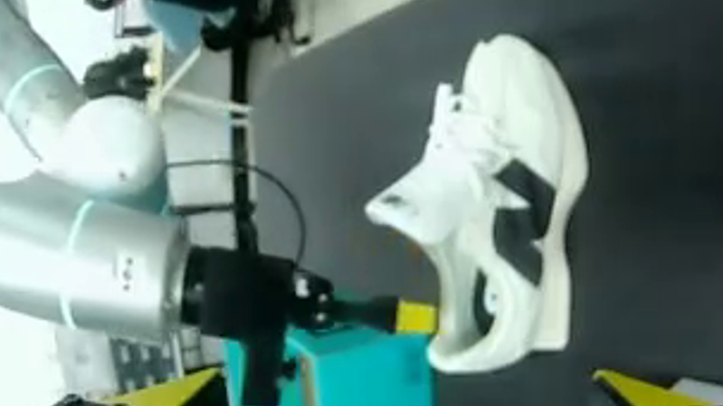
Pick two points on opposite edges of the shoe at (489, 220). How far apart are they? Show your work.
Physical size ≈ 24.6 cm
Endpoints: (444, 84), (533, 351)
Apparent size = sqrt((533 - 444)^2 + (351 - 84)^2) = 281 px
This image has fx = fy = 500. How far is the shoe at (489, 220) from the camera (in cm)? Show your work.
Distance = focal length * physical size / apparent size = 500 * 24.6 / 281 = 43.8 cm
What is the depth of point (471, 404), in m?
0.54
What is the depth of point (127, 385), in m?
2.50
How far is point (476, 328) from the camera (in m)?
0.44
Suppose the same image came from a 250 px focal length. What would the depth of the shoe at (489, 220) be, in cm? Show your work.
Distance = focal length * physical size / apparent size = 250 * 24.6 / 281 = 21.9 cm
